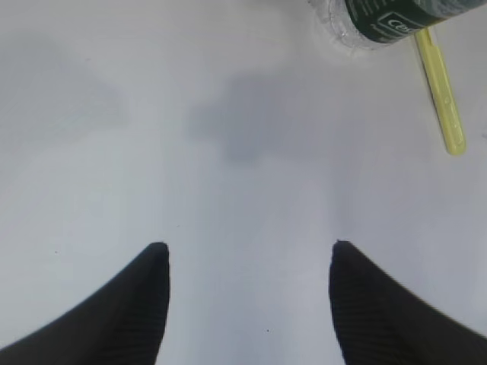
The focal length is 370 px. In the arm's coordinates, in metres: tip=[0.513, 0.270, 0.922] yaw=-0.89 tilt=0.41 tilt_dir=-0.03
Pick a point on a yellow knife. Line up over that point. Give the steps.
Yellow knife: pixel (440, 91)
Spot straight below the gripper: (192, 204)
Gap right in the image: about 0.190 m
Gap up in the image: about 0.083 m
Image right, in the arm's axes = (cos(yaw), sin(yaw)) = (cos(-0.89), sin(-0.89)) = (0.629, -0.777)
Image up, in the arm's axes = (-sin(yaw), cos(yaw)) = (0.777, 0.629)
Move = gap right * image right + gap up * image up = 0.190 * (0.629, -0.777) + 0.083 * (0.777, 0.629) = (0.184, -0.095) m
Goal = tip + move = (0.513, 0.270) + (0.184, -0.095) = (0.697, 0.175) m
Length of the move = sqrt(0.184^2 + (-0.095)^2) = 0.207 m
Lined up already (within 0.02 m)? 0.207 >= 0.02, so no
